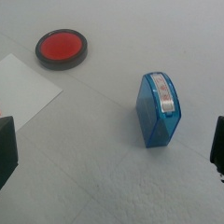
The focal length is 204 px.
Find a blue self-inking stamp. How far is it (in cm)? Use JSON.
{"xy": [158, 109], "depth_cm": 15.5}
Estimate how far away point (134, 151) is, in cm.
19.5
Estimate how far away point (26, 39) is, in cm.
30.0
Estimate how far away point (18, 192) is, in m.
0.183
